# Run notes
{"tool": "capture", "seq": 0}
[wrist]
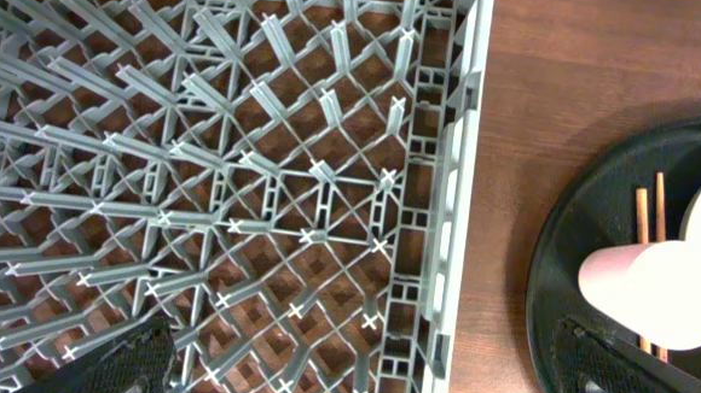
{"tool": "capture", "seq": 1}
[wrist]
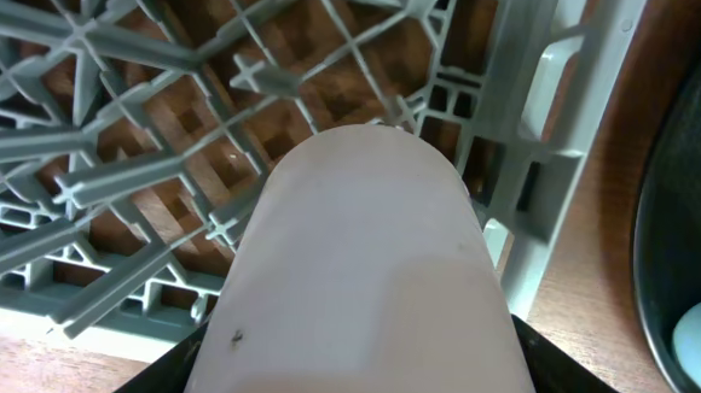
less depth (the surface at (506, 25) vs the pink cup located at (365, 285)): the pink cup located at (365, 285)
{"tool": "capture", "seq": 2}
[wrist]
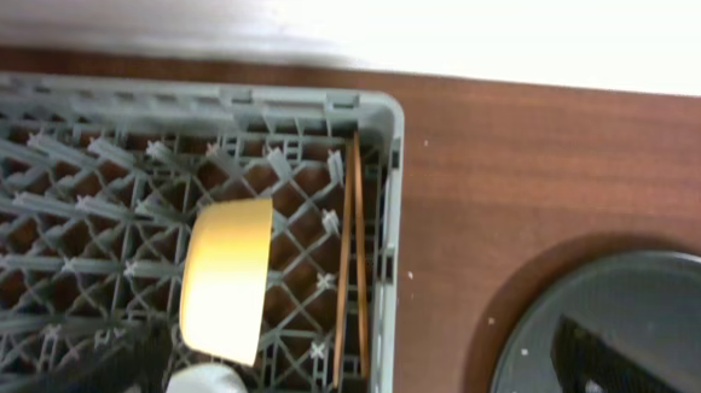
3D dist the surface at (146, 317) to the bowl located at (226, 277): 0.207 m
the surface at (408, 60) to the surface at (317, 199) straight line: 0.186 m
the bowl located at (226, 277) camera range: 0.243 m
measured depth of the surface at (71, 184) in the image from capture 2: 0.424 m
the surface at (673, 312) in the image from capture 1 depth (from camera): 0.237 m
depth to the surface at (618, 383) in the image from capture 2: 0.069 m
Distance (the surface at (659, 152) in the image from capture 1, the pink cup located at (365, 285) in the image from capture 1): 0.215 m
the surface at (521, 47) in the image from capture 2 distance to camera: 0.395 m
